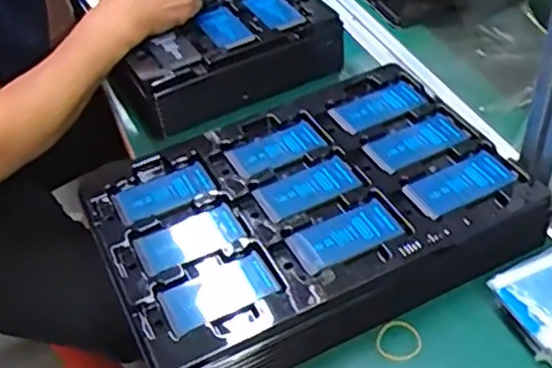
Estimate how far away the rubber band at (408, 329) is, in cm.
51.6
